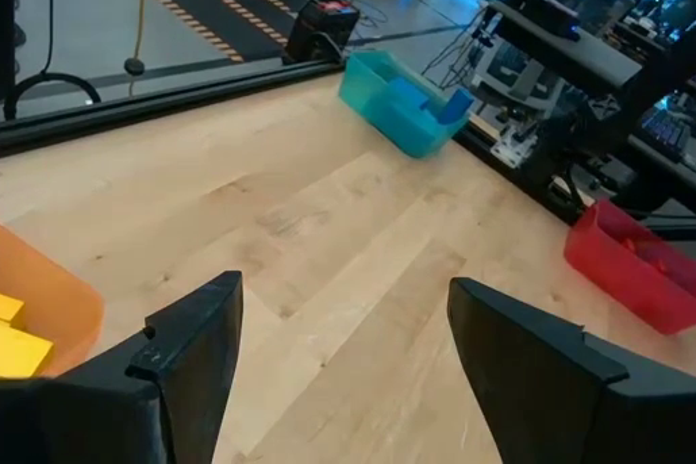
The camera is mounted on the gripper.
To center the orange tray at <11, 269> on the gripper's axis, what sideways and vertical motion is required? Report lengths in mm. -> 191 mm to the left; 60 mm down
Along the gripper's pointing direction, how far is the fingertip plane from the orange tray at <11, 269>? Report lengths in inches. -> Approximately 5.5 in
